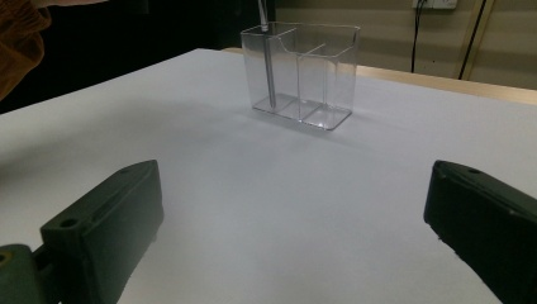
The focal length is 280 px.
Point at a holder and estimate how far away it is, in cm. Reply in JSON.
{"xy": [323, 70], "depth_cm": 27.7}
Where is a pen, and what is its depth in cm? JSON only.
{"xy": [271, 76], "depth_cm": 32.7}
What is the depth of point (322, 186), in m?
0.241
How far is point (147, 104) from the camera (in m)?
0.430
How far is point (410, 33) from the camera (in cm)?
129.4
